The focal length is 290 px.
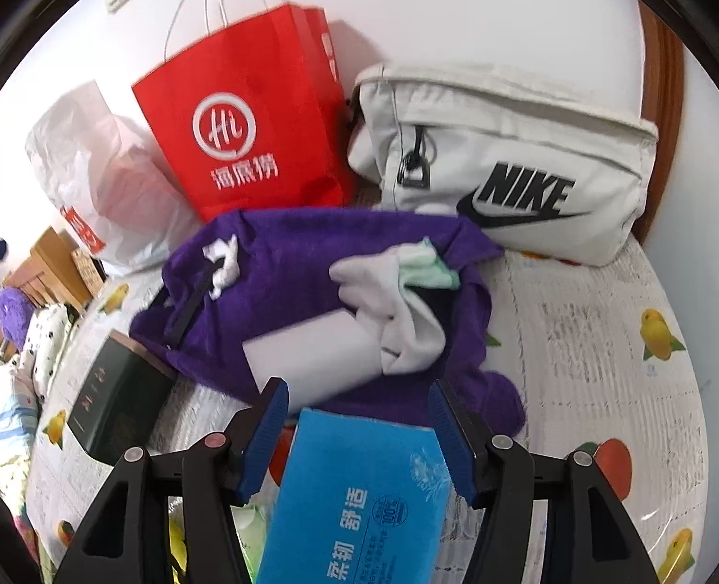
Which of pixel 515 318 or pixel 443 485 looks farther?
pixel 515 318

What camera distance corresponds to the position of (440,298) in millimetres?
224

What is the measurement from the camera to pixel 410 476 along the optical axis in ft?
0.380

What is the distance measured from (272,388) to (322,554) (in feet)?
0.287

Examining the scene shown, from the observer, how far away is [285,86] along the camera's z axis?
0.765 ft

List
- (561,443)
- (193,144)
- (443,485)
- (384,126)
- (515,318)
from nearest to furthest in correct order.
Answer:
1. (443,485)
2. (561,443)
3. (515,318)
4. (384,126)
5. (193,144)

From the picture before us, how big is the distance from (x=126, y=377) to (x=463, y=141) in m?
0.360

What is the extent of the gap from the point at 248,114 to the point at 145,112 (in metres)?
0.157

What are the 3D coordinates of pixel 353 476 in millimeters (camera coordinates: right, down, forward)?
(-3, 88, 120)

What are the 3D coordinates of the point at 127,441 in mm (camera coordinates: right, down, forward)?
(-211, 131, 174)

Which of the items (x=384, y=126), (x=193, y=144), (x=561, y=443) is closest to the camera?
(x=561, y=443)

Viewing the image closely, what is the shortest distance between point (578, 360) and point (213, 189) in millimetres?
450

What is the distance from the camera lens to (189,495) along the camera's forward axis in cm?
4.7

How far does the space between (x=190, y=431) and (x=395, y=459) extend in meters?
0.191

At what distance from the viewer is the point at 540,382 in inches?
7.32

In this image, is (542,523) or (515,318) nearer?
(542,523)

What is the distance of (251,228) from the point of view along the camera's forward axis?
348mm

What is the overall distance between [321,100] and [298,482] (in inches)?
12.96

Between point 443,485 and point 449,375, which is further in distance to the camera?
point 449,375

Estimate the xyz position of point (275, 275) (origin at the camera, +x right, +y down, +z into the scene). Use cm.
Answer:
(-9.0, -1.8, 30.5)

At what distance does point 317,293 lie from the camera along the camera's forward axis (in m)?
0.277

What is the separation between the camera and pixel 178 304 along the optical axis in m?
0.293

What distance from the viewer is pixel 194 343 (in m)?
0.262
